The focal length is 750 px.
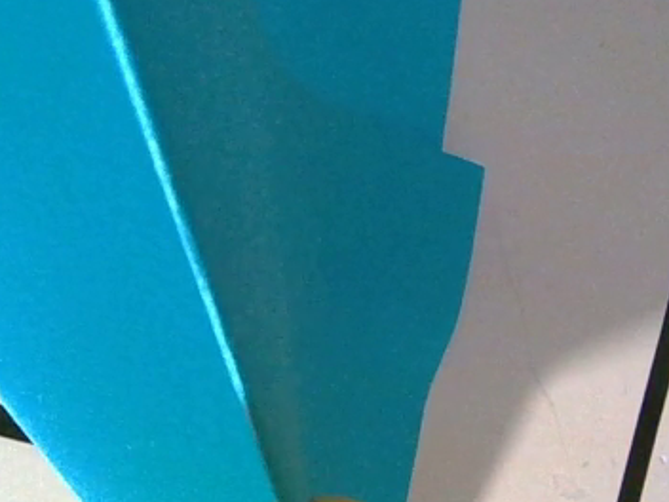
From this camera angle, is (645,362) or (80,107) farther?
(645,362)

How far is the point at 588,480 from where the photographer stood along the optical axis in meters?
0.12

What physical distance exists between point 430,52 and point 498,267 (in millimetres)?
33

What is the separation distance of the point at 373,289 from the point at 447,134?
0.03 m

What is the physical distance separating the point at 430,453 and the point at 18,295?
2.44 inches

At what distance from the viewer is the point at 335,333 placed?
105mm

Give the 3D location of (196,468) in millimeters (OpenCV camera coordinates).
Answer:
(-19, 30, 102)

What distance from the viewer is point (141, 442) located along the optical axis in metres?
0.10

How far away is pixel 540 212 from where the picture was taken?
116mm

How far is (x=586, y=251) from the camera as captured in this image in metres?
0.12

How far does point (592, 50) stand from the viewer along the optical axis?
0.12m

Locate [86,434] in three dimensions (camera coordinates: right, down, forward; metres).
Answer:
(-0.033, 0.025, 0.099)

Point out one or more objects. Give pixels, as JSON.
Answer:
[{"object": "paper plane", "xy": [158, 90]}]

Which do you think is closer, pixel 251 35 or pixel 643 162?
pixel 251 35

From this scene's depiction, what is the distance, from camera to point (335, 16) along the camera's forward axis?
0.343 ft

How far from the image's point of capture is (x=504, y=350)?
4.47 inches

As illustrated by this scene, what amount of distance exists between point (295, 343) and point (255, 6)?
0.04 metres

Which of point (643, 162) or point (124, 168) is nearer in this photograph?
point (124, 168)
